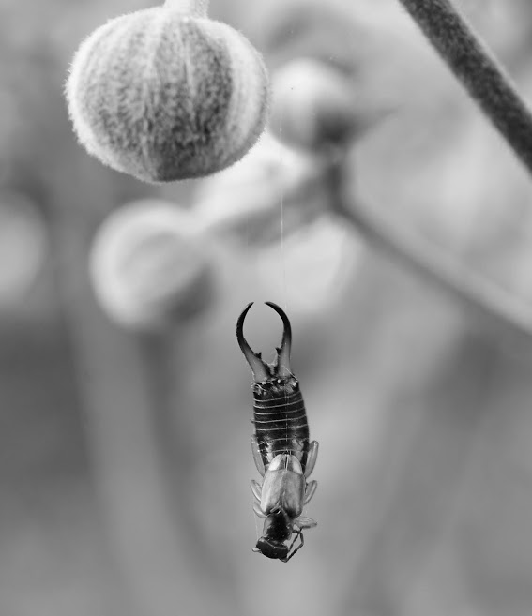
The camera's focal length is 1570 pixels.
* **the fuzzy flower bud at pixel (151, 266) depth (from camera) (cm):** 14
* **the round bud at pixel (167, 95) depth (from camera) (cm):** 8
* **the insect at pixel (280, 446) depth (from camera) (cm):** 9
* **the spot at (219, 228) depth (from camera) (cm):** 14
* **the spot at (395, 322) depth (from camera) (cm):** 17
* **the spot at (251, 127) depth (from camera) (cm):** 9
